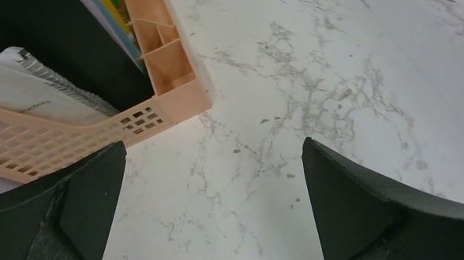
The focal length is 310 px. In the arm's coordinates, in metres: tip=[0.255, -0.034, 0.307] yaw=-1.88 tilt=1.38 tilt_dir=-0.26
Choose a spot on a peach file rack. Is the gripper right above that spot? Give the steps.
Peach file rack: pixel (7, 143)
Where the gripper would land: (273, 227)
Error right in the picture ~ -0.315 m
Error up in the picture ~ 0.096 m
Picture right, in the arm's axes = (cos(yaw), sin(yaw)) = (cos(-1.88), sin(-1.88)) = (-0.304, -0.953)
Picture up, in the arm's axes = (-sin(yaw), cos(yaw)) = (0.953, -0.304)
Move = error right * picture right + error up * picture up = -0.315 * (-0.304, -0.953) + 0.096 * (0.953, -0.304) = (0.187, 0.271) m
Goal = tip + move = (0.255, -0.034) + (0.187, 0.271) = (0.442, 0.237) m
Length of the move = sqrt(0.187**2 + 0.271**2) = 0.329 m
Lined up (within 0.02 m)? 0.329 >= 0.02, so no
